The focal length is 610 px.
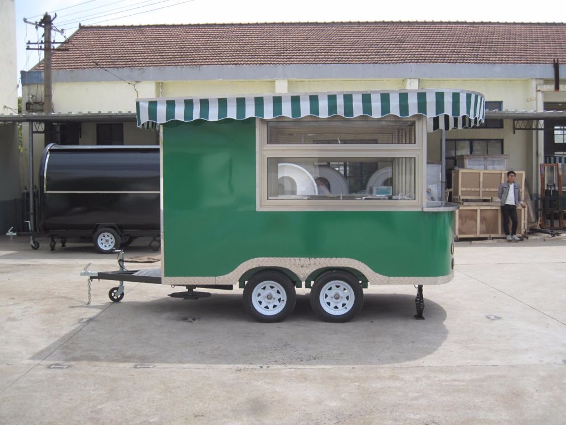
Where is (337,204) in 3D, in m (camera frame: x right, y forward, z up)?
(0.66, 7.39, 0.10)

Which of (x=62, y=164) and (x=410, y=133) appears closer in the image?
(x=410, y=133)

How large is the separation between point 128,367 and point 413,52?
18059 mm

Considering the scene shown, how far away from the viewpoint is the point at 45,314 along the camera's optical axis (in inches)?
314

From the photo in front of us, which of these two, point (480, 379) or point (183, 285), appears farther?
point (183, 285)

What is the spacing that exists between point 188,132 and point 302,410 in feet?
12.7

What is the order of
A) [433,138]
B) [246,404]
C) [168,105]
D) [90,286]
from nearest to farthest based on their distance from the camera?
[246,404] < [168,105] < [90,286] < [433,138]

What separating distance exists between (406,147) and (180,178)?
2.76 meters

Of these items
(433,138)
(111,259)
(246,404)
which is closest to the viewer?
(246,404)

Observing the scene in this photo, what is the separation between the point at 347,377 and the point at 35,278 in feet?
23.5

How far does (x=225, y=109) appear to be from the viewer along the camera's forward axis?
720 cm

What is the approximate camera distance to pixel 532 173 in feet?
66.2

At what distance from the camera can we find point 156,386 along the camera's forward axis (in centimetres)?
538

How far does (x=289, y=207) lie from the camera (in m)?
7.41

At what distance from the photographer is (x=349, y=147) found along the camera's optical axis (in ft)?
24.1

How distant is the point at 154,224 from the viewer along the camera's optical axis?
14.3 m

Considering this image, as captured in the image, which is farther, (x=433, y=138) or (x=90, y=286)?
(x=433, y=138)

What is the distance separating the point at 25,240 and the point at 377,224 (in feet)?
43.3

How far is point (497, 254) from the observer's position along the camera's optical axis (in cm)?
1350

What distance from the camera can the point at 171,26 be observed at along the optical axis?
24.5m

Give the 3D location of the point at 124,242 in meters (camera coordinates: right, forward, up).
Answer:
(-3.98, 15.37, -0.76)

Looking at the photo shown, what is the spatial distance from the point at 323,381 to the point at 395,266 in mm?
2294

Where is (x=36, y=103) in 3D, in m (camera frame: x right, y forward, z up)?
(-8.43, 20.93, 3.71)
